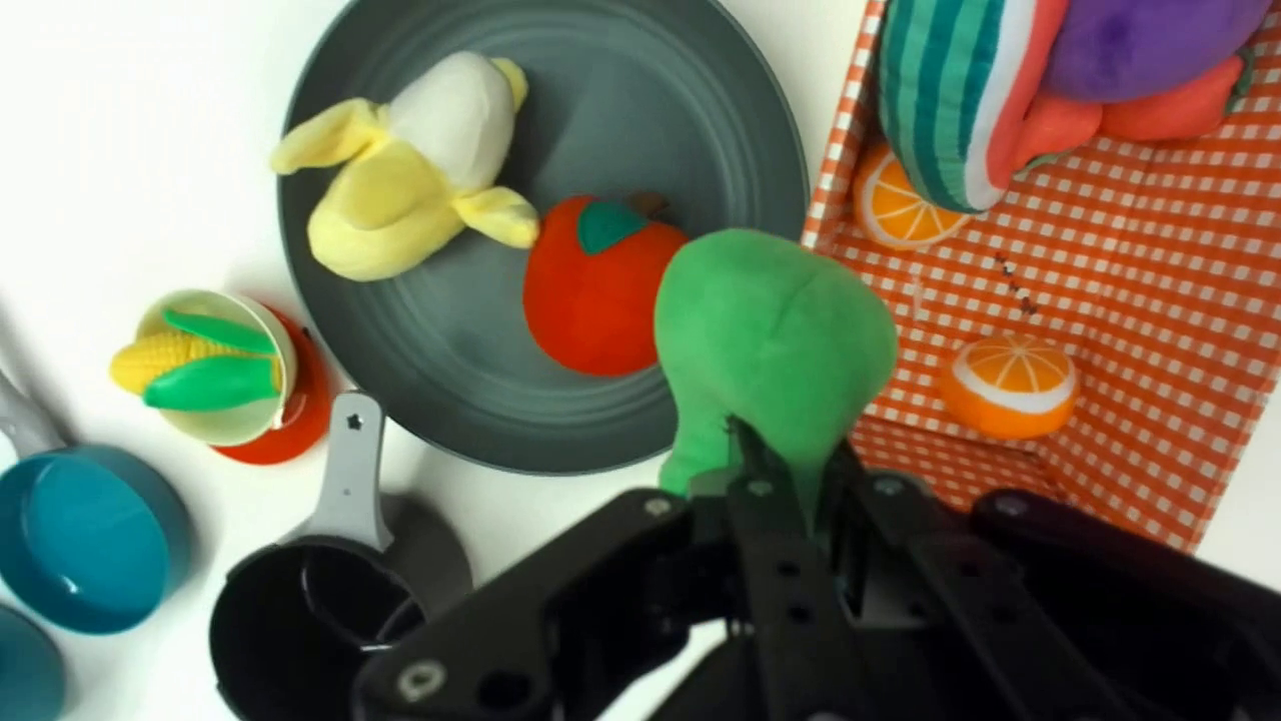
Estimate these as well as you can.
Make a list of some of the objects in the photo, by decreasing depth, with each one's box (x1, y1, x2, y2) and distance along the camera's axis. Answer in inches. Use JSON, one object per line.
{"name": "teal measuring cup", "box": [0, 607, 66, 721], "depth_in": 19.1}
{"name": "teal measuring cup", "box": [0, 374, 191, 635], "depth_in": 18.2}
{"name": "black measuring cup", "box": [209, 393, 472, 721], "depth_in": 16.8}
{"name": "toy corn", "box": [110, 310, 282, 413], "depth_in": 14.2}
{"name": "dark gray plate", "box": [280, 0, 808, 474], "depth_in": 13.9}
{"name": "orange checkered fabric basket", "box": [803, 0, 1281, 551], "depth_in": 12.9}
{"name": "orange slice toy", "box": [938, 335, 1079, 440], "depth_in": 12.9}
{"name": "orange slice toy", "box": [853, 140, 973, 251], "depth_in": 12.8}
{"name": "yellow plush banana", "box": [271, 52, 539, 281], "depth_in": 12.3}
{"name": "red plush apple", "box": [523, 193, 688, 377], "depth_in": 12.1}
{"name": "purple plush toy", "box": [1042, 0, 1271, 103], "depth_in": 9.5}

